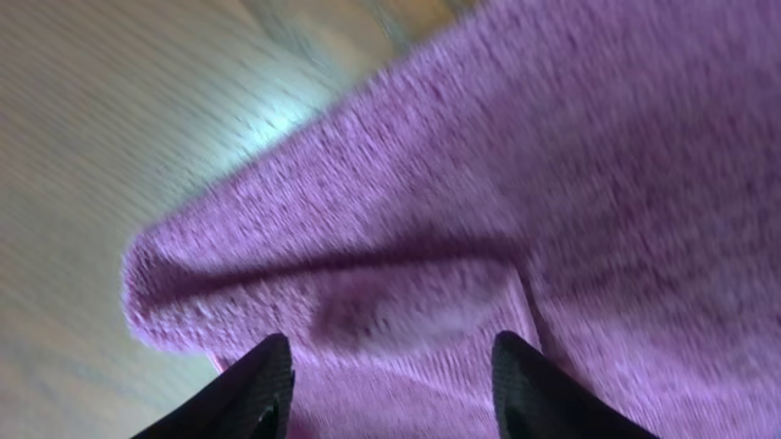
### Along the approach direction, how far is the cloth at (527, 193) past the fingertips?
3 cm

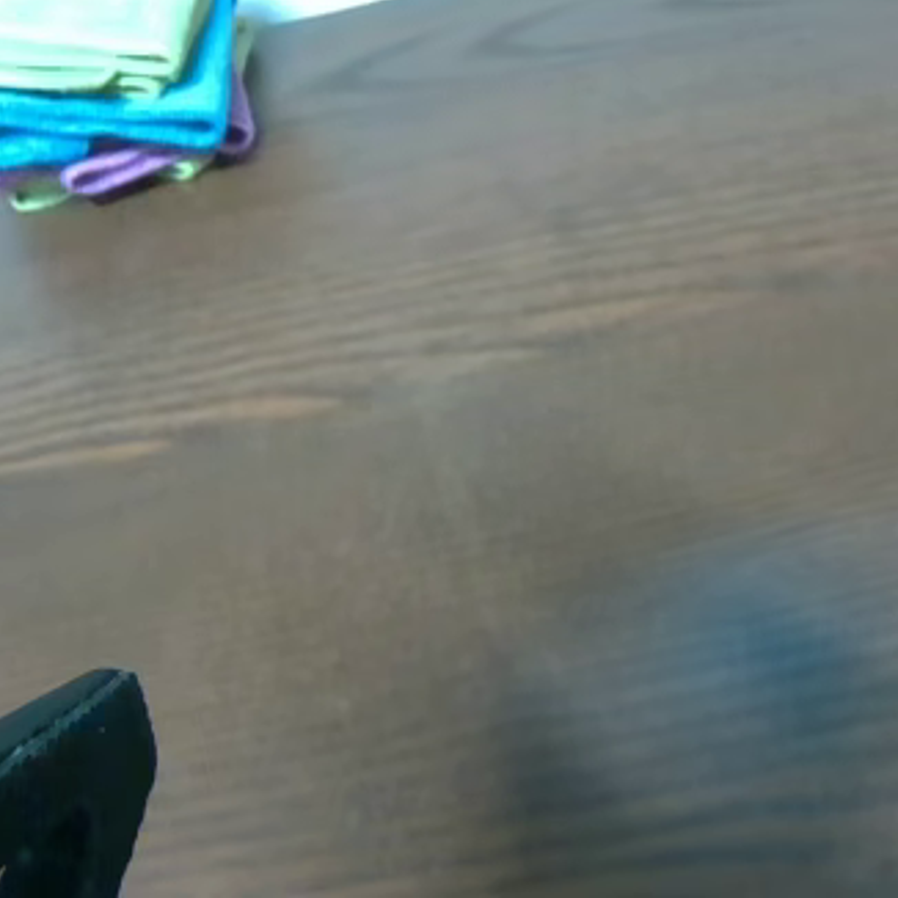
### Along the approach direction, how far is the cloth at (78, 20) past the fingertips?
34 cm

